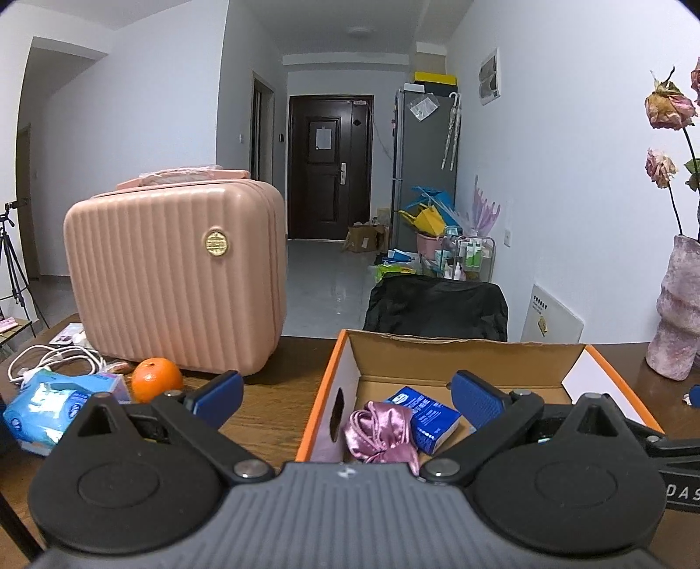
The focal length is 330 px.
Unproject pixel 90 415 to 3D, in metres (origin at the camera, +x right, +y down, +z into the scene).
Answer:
(-0.076, 0.036, 0.069)

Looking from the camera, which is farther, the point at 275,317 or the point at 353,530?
the point at 275,317

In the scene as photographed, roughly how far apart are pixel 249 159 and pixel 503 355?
10.982 feet

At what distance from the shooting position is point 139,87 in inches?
80.54

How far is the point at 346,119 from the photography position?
417.3 centimetres

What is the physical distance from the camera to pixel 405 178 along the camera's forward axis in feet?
8.978

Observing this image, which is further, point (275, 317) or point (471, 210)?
point (471, 210)

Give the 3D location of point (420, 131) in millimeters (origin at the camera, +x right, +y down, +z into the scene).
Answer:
(631, -1415, 2585)

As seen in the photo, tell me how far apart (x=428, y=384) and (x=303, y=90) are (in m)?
4.733

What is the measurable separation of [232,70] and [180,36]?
24.46 inches

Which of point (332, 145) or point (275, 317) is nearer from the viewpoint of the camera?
point (275, 317)

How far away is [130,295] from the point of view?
34.3 cm

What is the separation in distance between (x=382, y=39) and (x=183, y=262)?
4090mm

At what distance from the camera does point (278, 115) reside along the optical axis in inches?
149.98

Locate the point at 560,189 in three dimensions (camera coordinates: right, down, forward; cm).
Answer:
(88.4, -43.2, 110.6)

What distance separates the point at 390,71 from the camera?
381.0 centimetres

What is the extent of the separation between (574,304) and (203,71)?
2.931 m

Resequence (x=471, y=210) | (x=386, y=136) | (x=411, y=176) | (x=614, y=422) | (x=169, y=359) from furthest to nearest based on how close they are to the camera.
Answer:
(x=386, y=136) > (x=411, y=176) > (x=471, y=210) > (x=169, y=359) > (x=614, y=422)

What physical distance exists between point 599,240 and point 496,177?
3.530ft

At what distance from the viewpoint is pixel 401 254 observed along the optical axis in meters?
2.821

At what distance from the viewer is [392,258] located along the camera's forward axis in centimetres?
283.9

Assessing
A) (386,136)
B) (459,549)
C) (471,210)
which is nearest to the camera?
(459,549)

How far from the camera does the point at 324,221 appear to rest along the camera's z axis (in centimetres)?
471.7
